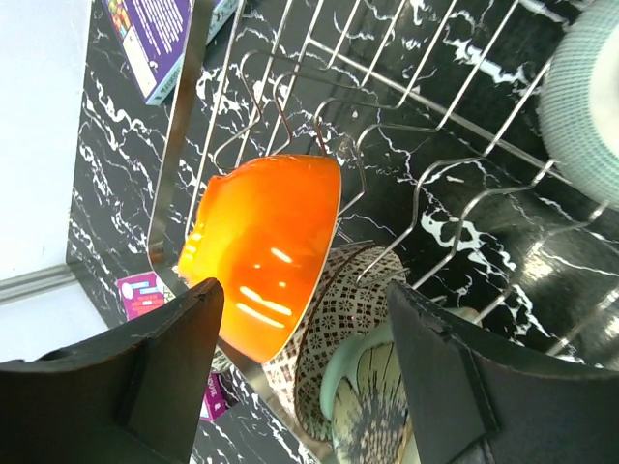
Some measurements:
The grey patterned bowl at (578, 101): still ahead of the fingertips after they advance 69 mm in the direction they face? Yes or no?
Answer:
no
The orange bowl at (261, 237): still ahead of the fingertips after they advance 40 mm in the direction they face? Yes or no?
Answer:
no
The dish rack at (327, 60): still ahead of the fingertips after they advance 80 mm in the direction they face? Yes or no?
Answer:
yes
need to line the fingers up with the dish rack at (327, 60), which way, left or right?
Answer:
I'm going with right.
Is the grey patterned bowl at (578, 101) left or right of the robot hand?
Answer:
The grey patterned bowl at (578, 101)? right.
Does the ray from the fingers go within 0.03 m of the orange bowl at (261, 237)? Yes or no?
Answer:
yes
